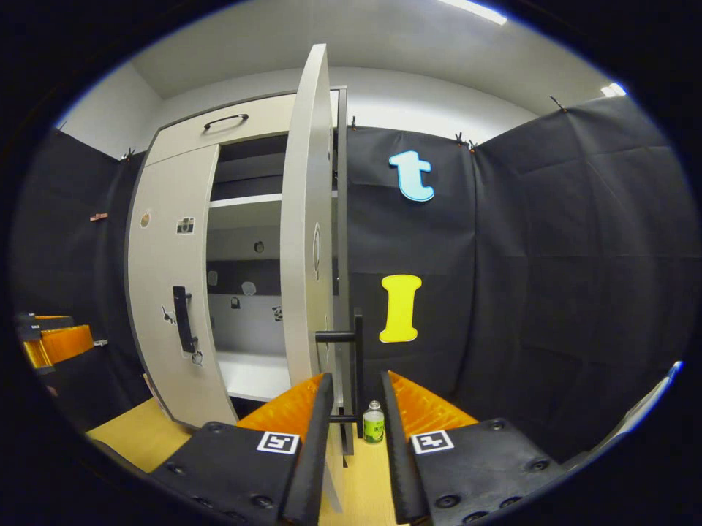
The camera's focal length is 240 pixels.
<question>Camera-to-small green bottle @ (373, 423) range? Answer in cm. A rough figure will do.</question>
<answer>The camera sees the small green bottle @ (373, 423) at a depth of 47cm.</answer>
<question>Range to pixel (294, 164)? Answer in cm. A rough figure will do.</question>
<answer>The estimated depth of pixel (294, 164) from the camera is 13cm.</answer>
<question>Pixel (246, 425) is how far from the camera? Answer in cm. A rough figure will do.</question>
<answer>From the lens, pixel (246, 425) is about 7cm away.</answer>
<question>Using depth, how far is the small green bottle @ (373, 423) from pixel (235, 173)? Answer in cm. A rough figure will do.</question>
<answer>Going straight from the small green bottle @ (373, 423) to pixel (235, 173) covers 88cm.</answer>
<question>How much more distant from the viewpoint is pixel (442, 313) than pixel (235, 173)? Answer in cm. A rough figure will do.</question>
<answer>Measured from the camera, pixel (442, 313) sits behind pixel (235, 173) by 35cm.</answer>
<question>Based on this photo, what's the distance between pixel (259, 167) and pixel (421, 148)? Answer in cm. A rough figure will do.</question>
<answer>Measured point to point, pixel (259, 167) and pixel (421, 148) are 77cm apart.</answer>
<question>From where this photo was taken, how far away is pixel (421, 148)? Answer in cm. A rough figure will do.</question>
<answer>Pixel (421, 148) lies at roughly 96cm from the camera.</answer>
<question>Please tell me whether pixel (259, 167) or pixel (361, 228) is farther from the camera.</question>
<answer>Of pixel (259, 167) and pixel (361, 228), the camera is farther from pixel (361, 228).</answer>
